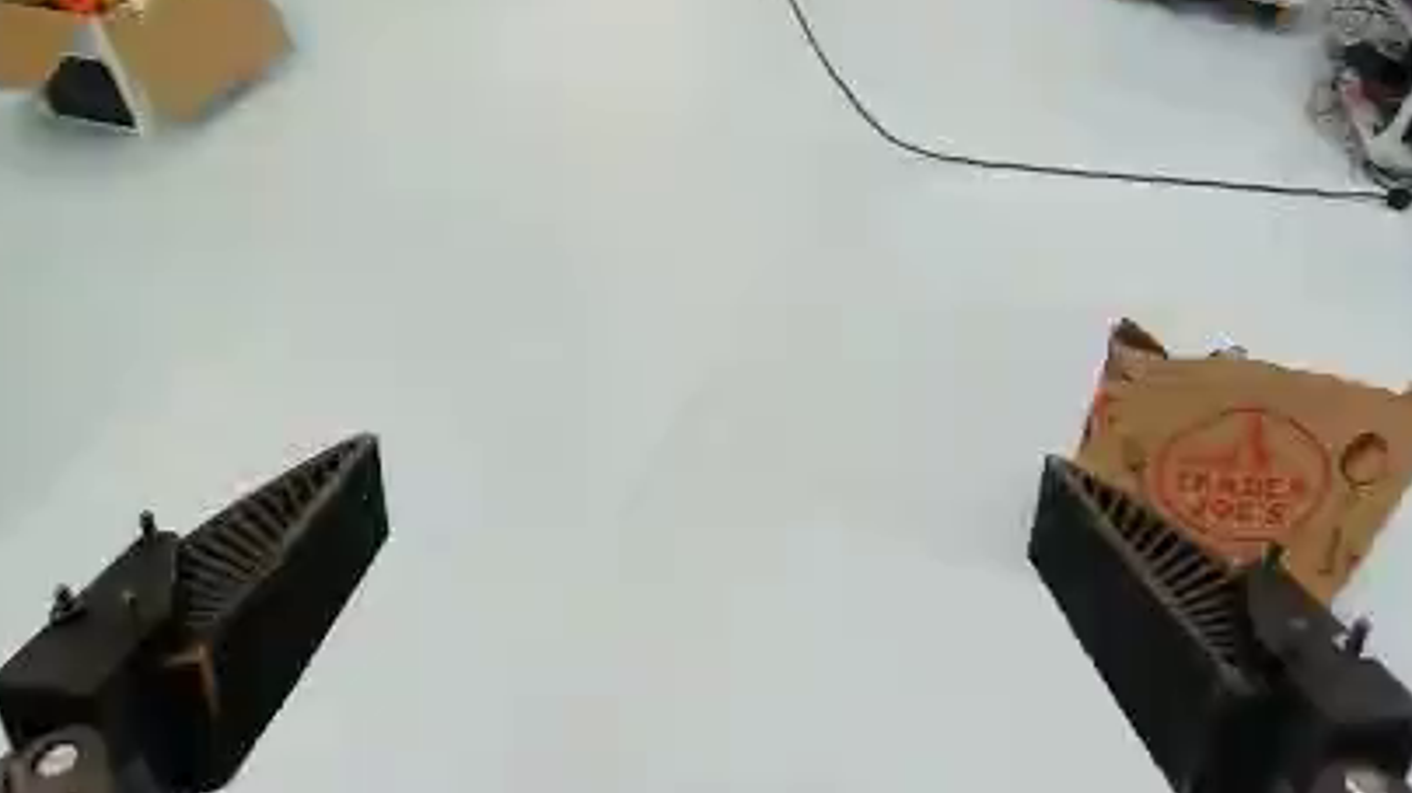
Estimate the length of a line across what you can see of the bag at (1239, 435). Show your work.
Actual size ≈ 36.0 cm
Edge pixels: (1098, 381), (1401, 498)
Apparent size = √((1401 − 1098)² + (498 − 381)²) = 325 px
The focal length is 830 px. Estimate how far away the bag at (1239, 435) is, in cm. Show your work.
Distance from the camera = focal length × actual size ÷ apparent size = 830 × 36.0 ÷ 325 = 91.9 cm
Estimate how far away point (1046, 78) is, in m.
2.179
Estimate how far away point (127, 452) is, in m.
1.198
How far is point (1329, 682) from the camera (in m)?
0.115
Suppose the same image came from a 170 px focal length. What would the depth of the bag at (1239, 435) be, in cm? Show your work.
Distance from the camera = focal length × actual size ÷ apparent size = 170 × 36.0 ÷ 325 = 18.8 cm
